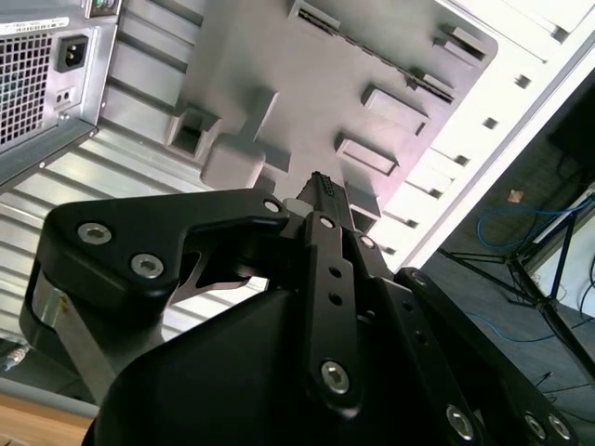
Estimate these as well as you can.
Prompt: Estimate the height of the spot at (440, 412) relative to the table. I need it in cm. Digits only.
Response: 28.4

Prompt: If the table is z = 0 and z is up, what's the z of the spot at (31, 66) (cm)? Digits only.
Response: 7.9

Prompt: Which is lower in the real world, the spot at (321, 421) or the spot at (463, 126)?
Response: spot at (463, 126)

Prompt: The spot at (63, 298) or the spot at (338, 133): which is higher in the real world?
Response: spot at (63, 298)

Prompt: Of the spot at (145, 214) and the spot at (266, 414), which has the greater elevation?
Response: spot at (266, 414)

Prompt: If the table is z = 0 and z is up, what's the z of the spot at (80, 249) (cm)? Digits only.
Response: 26.6

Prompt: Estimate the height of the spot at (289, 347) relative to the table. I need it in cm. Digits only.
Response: 27.2

